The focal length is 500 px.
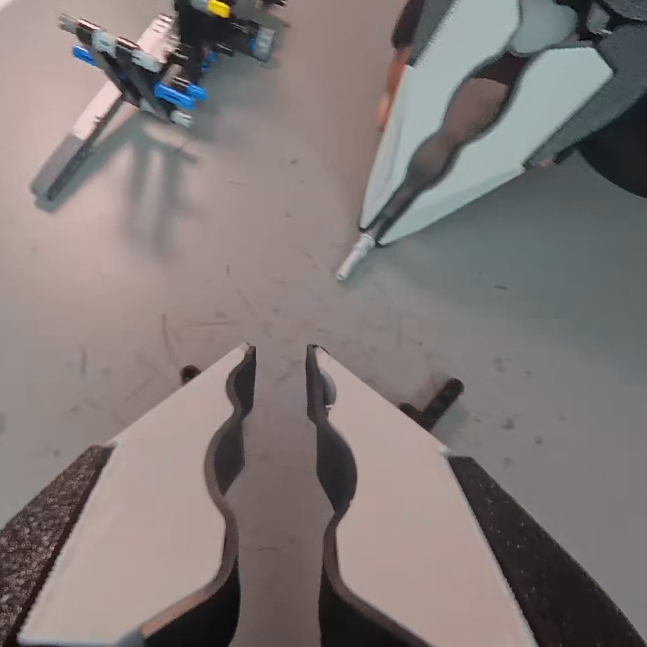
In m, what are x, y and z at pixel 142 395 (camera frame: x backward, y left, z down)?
(-0.182, 0.069, 0.028)

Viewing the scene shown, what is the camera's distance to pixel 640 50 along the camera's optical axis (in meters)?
0.214

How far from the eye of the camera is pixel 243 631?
14.5 centimetres

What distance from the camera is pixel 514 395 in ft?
0.726

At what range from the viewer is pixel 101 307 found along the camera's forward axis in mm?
198

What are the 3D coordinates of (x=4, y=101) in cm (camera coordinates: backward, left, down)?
(-24.6, 15.3, -10.2)

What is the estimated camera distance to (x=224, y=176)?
9.95 inches

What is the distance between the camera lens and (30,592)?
0.199ft

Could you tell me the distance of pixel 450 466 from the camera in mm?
92

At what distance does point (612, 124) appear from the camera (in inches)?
12.50

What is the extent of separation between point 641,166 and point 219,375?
0.287m

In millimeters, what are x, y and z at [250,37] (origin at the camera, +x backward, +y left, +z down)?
(-293, 42, -146)

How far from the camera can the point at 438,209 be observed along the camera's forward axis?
0.237 m
